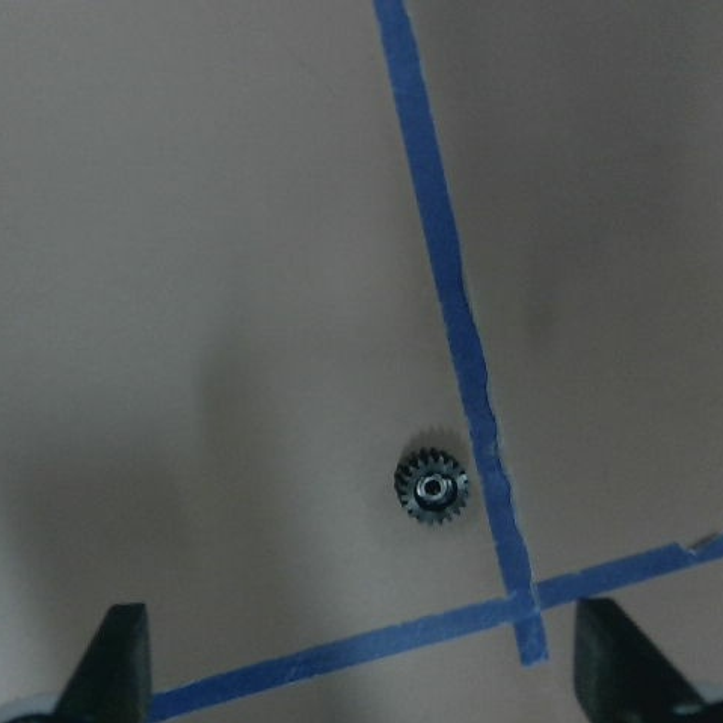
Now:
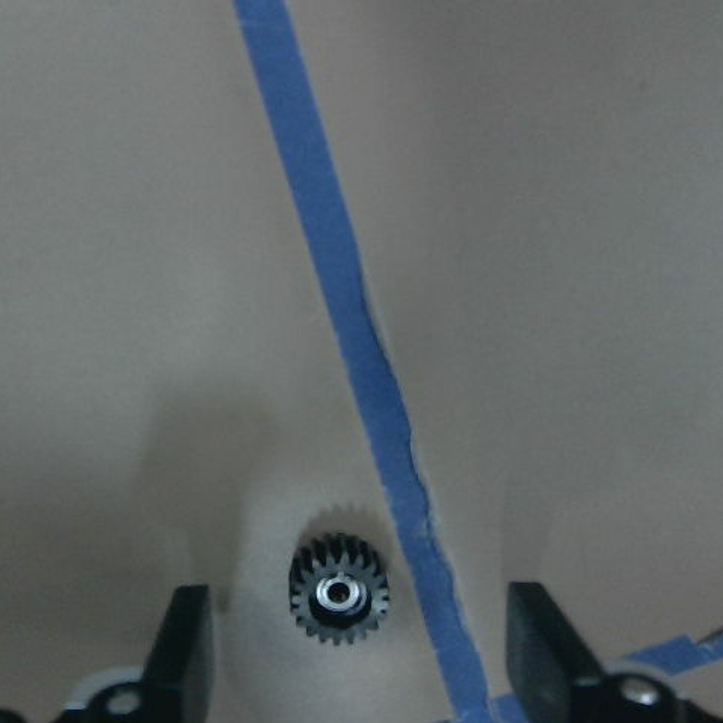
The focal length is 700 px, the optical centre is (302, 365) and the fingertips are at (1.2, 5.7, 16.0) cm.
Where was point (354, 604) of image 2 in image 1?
[443, 495]
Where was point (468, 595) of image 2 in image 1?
[521, 501]
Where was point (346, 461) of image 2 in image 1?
[440, 395]
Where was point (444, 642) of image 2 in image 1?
[502, 535]
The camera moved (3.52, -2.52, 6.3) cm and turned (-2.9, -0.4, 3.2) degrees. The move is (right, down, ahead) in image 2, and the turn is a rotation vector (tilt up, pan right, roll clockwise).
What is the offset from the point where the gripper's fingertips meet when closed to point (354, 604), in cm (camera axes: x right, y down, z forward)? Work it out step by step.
Same point in image 1: (443, 495)
Lens distortion: small
Corrected for the turn = (443, 495) rotated by (2.9, 0.4, -3.2) degrees = (453, 451)
Shift in y = 451 − 604 = -153 px
Pixels from centre = 451 − 365 = 86 px
Depth = (focal length × move down − pixels from centre × move ahead) ÷ shift = (700 × (-2.52) − 86 × 6.3) ÷ (-153) = (-1764 − 541.8) ÷ (-153) = -2305.8 ÷ (-153) = 15.1 cm
Right of the camera = (x − centre x) × depth ÷ focal length = (354 − 302) × 15.1 ÷ 700 = 1.1 cm
Down from the camera = (y − centre y) × depth ÷ focal length = (604 − 365) × 15.1 ÷ 700 = 5.2 cm
Offset = (right, down, depth) − fingertips = (1.1, 5.2, 15.1) − (1.2, 5.7, 16.0) = (-0.1, -0.5, -0.9) cm
Between the fingers? yes
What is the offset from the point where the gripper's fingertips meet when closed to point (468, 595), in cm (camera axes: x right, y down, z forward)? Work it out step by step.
Same point in image 1: (521, 501)
Lens distortion: small
Corrected for the turn = (521, 501) rotated by (2.9, 0.4, -3.2) degrees = (531, 452)
Shift in y = 452 − 595 = -143 px
Pixels from centre = 452 − 365 = 87 px
Depth = (focal length × move down − pixels from centre × move ahead) ÷ shift = (700 × (-2.52) − 87 × 6.3) ÷ (-143) = (-1764 − 548.1) ÷ (-143) = -2312.1 ÷ (-143) = 16.2 cm
Right of the camera = (x − centre x) × depth ÷ focal length = (468 − 302) × 16.2 ÷ 700 = 3.8 cm
Down from the camera = (y − centre y) × depth ÷ focal length = (595 − 365) × 16.2 ÷ 700 = 5.3 cm
Offset = (right, down, depth) − fingertips = (3.8, 5.3, 16.2) − (1.2, 5.7, 16.0) = (2.6, -0.4, 0.2) cm
Between the fingers? maybe
